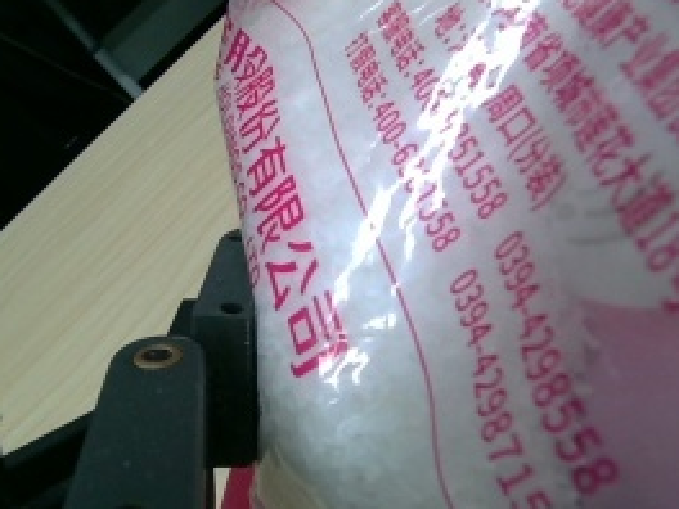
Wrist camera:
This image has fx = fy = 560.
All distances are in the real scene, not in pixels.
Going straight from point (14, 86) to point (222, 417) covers 1770 mm.
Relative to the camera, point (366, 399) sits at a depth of 68 mm.
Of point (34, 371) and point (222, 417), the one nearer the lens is point (222, 417).
